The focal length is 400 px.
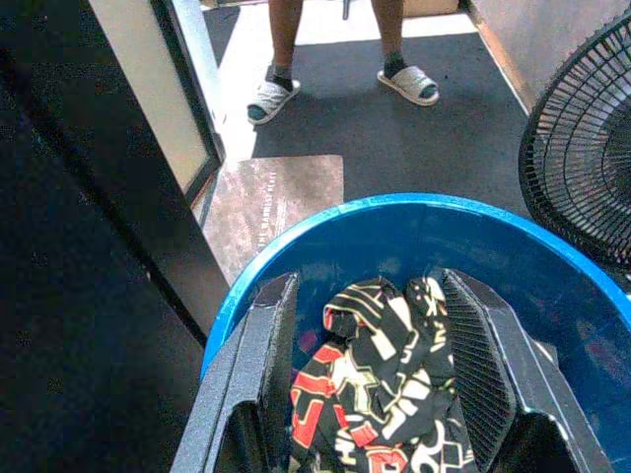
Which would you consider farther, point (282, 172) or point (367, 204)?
point (282, 172)

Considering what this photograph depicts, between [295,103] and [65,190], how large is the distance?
122.8 cm

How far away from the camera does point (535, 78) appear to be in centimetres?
118.6

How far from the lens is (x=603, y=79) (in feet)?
1.441

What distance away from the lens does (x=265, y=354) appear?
0.075 meters

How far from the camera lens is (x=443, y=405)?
38.9 cm

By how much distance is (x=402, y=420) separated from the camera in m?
0.393

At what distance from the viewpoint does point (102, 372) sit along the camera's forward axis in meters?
0.287

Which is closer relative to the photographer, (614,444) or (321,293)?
(614,444)

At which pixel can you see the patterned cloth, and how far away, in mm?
(380, 383), 408 mm

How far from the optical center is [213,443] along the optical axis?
64 millimetres

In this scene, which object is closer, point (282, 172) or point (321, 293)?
point (321, 293)

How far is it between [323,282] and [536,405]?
0.343 meters

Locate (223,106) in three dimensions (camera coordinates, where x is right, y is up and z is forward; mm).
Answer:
(-289, 409, 1235)

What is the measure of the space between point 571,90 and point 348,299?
34.5 cm

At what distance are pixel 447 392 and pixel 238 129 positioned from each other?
1130mm

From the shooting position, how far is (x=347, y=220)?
14.47 inches

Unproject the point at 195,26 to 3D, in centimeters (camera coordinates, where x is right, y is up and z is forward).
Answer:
(-31.7, 55.9, 104.5)
